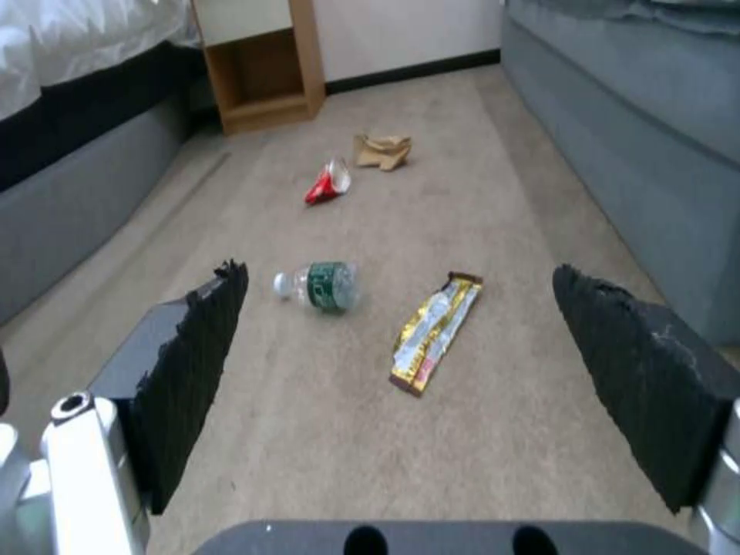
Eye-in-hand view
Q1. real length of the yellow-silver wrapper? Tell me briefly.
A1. In the real world, the longest dimension of the yellow-silver wrapper is about 20.0 cm.

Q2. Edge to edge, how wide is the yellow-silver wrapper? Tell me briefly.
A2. For the yellow-silver wrapper, the width is 6.9 cm.

